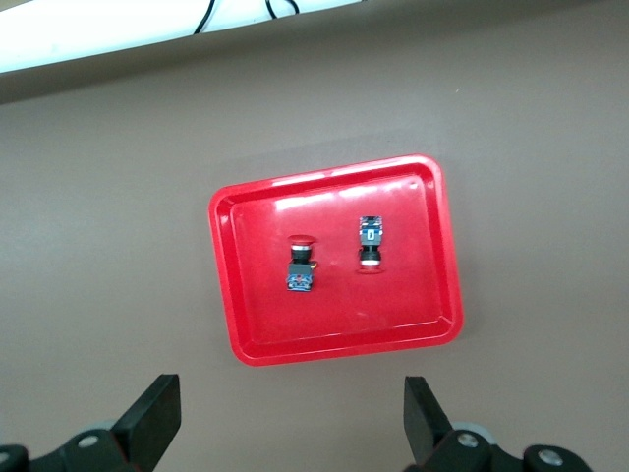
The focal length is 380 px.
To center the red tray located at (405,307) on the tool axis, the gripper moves 0.137 meters to the right and 0.069 meters down.
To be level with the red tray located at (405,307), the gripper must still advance 0.385 meters.
